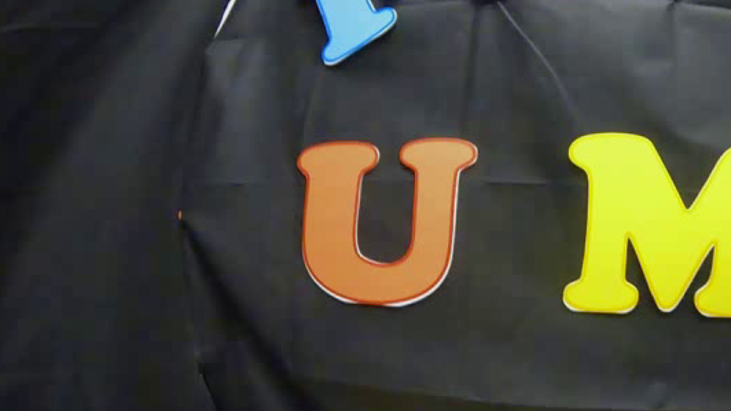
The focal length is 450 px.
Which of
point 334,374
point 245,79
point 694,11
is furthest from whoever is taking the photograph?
point 245,79

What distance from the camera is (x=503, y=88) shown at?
591 mm

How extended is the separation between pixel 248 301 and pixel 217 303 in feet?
0.28

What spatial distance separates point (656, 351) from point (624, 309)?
0.08 m

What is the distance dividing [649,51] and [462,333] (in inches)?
21.31

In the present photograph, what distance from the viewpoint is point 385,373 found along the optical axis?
0.66 metres

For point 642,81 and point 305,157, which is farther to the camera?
point 305,157

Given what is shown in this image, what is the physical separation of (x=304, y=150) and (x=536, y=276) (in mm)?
460

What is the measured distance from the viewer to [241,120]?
0.85 m

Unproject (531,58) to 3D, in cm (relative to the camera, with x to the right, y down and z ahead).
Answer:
(21.3, -25.1, 57.2)

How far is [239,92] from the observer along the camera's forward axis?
86.7 centimetres

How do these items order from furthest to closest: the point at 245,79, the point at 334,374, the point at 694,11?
the point at 245,79, the point at 334,374, the point at 694,11

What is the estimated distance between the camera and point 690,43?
453 mm

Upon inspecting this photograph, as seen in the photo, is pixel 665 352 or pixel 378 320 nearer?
pixel 665 352

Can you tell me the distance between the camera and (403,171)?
0.66 metres

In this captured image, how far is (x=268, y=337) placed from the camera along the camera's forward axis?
77.4cm

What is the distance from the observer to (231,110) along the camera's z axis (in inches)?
34.24

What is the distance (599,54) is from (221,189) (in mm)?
705

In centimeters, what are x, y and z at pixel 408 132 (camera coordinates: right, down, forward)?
(6.0, -12.5, 66.3)

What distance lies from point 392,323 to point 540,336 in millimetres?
230

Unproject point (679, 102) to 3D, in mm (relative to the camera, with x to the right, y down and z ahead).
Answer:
(393, -183, 462)

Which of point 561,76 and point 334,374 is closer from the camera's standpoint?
point 561,76

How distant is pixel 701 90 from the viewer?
0.45 meters
